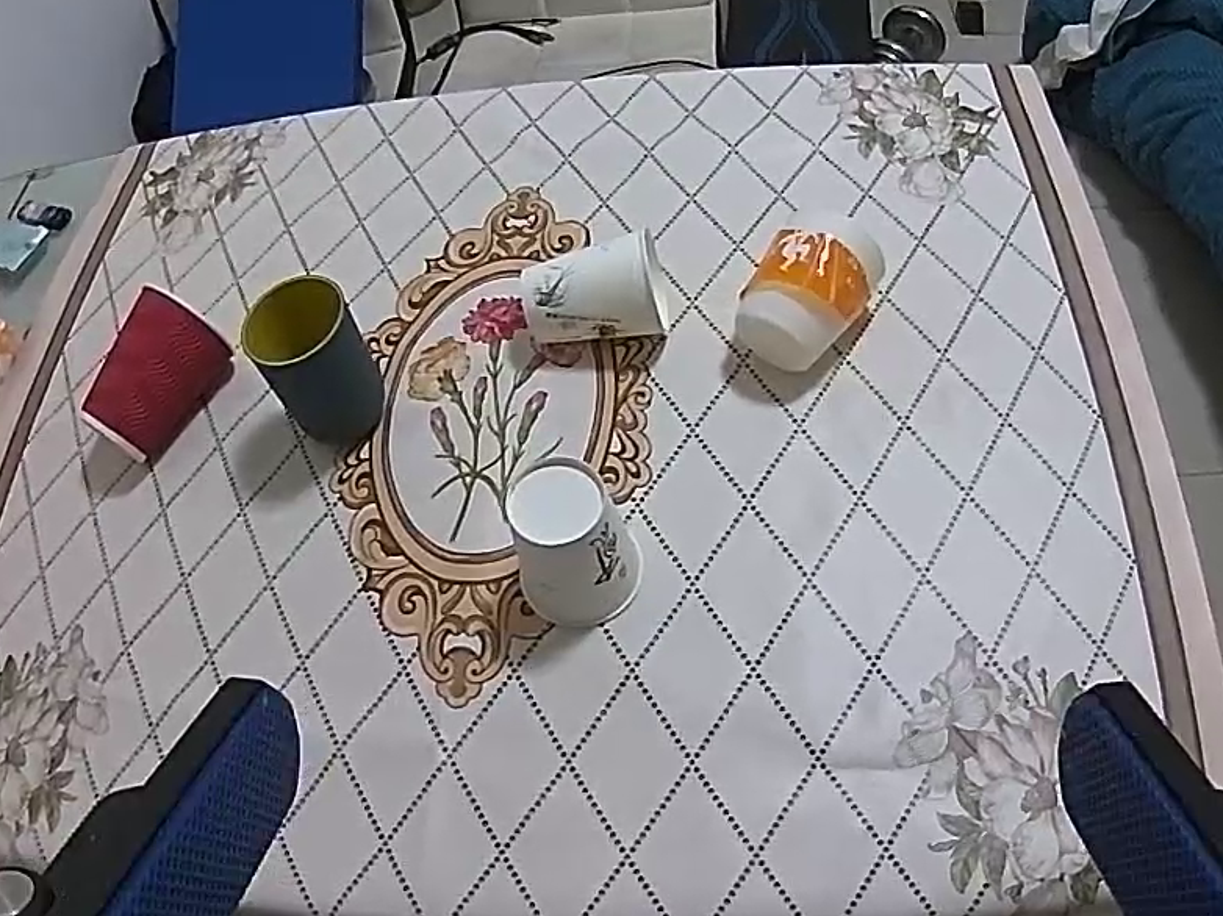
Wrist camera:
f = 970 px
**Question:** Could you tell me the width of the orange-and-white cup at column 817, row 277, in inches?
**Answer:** 2.9 inches.

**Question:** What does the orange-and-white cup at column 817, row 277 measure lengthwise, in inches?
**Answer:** 4.3 inches.

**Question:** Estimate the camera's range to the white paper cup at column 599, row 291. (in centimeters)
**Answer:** 62.5 centimeters.

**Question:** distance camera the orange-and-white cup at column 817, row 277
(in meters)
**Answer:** 0.601 meters.

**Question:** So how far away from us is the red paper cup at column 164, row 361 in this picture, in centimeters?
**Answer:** 62.3 centimeters.

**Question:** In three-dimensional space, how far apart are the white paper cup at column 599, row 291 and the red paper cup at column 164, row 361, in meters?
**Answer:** 0.319 meters.

